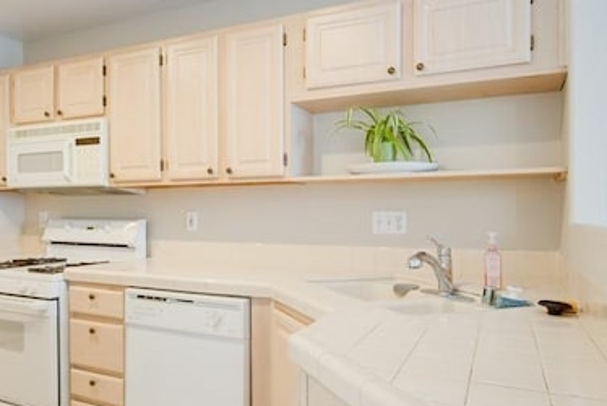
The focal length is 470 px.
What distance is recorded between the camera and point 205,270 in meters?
2.26

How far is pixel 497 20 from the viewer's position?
198cm

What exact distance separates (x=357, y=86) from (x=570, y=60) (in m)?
0.78

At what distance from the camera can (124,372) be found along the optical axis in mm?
2057

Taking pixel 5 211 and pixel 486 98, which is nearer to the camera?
pixel 486 98

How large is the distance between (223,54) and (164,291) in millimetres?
1207

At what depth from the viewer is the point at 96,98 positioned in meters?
2.66

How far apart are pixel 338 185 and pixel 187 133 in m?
0.83

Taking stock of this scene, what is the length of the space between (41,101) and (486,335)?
2.79 metres

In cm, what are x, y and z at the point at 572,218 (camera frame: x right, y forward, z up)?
(94, 179, -6)

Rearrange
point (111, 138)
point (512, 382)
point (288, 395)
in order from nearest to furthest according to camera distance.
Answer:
point (512, 382) < point (288, 395) < point (111, 138)

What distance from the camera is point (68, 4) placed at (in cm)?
276

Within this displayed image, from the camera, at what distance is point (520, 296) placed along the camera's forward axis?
1.70 m

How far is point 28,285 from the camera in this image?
2192 mm

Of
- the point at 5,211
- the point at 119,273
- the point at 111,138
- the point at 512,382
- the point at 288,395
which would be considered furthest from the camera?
the point at 5,211

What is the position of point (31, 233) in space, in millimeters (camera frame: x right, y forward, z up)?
(-1972, 3234, -217)

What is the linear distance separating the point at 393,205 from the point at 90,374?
169 cm

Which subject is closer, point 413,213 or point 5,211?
point 413,213

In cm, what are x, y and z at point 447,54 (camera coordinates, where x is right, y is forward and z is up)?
(57, 204, 59)

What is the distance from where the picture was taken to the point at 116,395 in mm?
2073

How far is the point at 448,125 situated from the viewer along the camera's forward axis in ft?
7.65

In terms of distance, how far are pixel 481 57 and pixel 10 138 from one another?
266cm

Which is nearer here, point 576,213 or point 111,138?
point 576,213
